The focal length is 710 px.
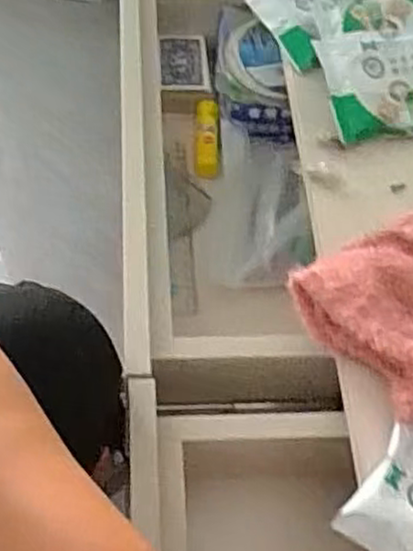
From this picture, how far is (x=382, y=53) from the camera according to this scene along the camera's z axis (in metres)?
0.604

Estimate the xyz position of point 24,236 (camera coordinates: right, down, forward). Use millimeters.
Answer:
(-282, -60, 1086)

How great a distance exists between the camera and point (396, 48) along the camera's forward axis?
1.981ft

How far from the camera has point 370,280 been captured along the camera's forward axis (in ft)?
1.542

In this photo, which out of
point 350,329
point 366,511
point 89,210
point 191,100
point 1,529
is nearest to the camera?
point 1,529

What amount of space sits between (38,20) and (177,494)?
114.4cm

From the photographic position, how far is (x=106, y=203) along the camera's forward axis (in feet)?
3.512

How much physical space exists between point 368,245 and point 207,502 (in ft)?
0.799

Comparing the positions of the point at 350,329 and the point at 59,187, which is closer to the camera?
the point at 350,329

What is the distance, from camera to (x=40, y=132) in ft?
3.857

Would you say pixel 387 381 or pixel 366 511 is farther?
pixel 387 381

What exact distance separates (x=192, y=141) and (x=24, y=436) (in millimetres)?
519

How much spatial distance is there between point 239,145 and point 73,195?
0.426 meters

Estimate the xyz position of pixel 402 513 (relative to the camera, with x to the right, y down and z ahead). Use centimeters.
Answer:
(11.2, 13.7, 41.6)

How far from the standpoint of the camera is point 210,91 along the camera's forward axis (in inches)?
30.29

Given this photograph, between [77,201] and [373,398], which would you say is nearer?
[373,398]

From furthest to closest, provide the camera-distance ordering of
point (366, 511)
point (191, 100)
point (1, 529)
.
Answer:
point (191, 100) > point (366, 511) > point (1, 529)

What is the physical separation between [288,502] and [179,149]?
0.379 metres

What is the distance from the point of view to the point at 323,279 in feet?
1.558

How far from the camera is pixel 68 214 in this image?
108.0 cm

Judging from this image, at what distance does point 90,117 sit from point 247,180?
0.520 m

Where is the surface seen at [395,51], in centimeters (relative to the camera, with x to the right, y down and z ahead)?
(15.6, -18.6, 60.4)

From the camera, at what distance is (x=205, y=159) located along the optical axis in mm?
748
